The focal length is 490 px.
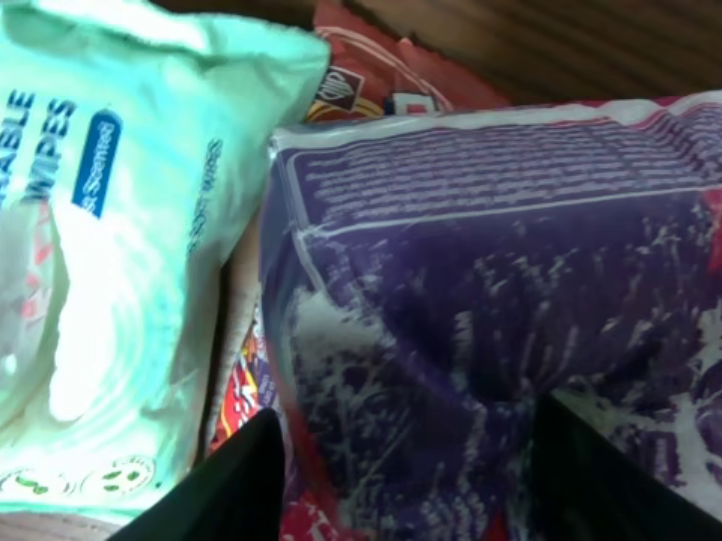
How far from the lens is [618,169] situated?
0.242 ft

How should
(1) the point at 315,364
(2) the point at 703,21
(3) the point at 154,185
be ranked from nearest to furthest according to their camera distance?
(1) the point at 315,364, (3) the point at 154,185, (2) the point at 703,21

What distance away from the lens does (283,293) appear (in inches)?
2.54

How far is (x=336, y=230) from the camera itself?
0.064 meters

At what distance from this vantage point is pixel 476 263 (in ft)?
0.215

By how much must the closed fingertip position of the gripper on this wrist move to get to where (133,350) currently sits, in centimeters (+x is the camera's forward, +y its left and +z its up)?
(0.2, 5.0, 1.9)

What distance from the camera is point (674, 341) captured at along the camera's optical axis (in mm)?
74

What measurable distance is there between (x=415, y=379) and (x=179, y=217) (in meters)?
0.053

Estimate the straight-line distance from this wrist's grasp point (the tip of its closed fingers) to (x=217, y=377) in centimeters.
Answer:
6.0

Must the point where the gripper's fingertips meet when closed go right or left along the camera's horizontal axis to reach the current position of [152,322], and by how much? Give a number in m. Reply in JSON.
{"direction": "left", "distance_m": 0.046}

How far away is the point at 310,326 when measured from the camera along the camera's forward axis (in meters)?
0.063

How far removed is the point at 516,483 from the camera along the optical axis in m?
0.081

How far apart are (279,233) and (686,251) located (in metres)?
0.061

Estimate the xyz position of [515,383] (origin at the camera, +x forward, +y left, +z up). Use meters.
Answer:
(0.071, -0.023, -0.017)

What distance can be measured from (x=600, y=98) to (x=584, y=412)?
88mm

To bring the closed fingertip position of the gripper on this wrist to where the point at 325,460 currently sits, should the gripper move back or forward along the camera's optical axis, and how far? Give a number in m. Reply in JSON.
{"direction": "back", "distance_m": 0.025}

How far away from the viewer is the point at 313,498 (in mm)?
74

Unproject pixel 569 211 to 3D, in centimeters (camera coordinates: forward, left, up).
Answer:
(6.9, -3.1, 0.9)

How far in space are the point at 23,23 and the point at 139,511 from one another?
0.339 ft

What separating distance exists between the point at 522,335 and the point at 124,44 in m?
0.084

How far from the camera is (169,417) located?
10.9 centimetres

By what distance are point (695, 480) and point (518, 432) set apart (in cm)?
3.3

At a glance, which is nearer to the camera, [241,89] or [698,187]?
[698,187]

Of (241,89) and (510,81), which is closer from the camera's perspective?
(241,89)

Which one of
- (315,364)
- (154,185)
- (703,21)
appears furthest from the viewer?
(703,21)

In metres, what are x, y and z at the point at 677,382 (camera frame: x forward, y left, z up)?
(0.076, -0.052, -0.018)
